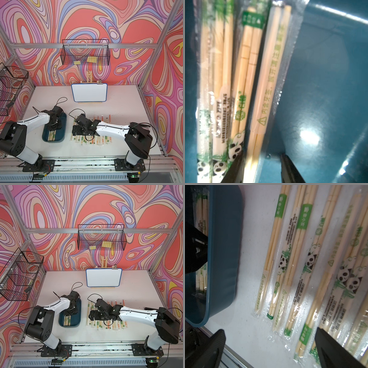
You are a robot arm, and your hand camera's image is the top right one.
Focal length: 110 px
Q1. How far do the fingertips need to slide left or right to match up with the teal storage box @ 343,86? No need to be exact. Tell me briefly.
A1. Around 5 centimeters to the right.

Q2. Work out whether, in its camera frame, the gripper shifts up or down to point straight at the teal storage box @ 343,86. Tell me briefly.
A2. I'd say up.

